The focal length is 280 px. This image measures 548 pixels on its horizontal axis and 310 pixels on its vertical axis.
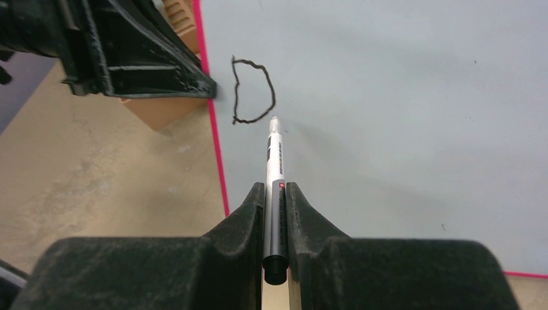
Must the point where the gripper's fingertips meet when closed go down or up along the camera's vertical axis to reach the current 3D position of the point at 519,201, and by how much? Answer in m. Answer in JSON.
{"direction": "down", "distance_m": 0.024}

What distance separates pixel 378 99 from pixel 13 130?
1.962 ft

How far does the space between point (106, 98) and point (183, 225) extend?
0.28 m

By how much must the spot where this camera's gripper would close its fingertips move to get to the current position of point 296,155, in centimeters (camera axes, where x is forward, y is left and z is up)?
(11.8, -1.8, 1.9)

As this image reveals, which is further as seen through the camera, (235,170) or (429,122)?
(235,170)

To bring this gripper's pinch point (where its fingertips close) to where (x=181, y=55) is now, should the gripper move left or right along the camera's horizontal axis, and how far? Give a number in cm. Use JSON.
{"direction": "left", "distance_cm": 7.5}

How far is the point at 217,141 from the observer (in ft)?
0.89

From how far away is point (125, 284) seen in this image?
31 mm

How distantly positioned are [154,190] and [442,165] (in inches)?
14.85

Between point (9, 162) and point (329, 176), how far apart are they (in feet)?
1.74

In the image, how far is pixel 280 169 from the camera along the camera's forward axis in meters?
0.16

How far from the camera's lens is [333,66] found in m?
0.22

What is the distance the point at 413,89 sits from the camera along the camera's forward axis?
0.22m

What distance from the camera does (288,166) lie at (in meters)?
0.28

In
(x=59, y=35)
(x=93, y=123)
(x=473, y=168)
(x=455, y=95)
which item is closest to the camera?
(x=59, y=35)

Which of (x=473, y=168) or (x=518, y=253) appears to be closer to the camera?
(x=473, y=168)

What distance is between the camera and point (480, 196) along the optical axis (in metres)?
0.26

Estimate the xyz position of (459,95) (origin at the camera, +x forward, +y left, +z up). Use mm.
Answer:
(217, -140, 50)

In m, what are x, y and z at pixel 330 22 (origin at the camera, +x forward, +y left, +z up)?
(0.201, -0.037, 0.099)

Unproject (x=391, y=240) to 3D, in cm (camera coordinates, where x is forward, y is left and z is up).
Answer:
(3.5, -1.4, -1.0)

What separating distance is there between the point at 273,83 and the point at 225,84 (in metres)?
0.04

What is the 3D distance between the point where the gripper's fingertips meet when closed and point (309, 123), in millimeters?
112

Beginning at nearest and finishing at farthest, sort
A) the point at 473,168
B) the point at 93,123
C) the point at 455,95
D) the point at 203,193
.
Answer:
the point at 455,95 → the point at 473,168 → the point at 203,193 → the point at 93,123

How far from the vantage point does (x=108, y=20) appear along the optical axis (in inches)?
7.88

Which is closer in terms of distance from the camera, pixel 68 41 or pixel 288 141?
pixel 68 41

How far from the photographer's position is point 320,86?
0.23 metres

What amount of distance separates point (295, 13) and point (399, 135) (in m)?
0.13
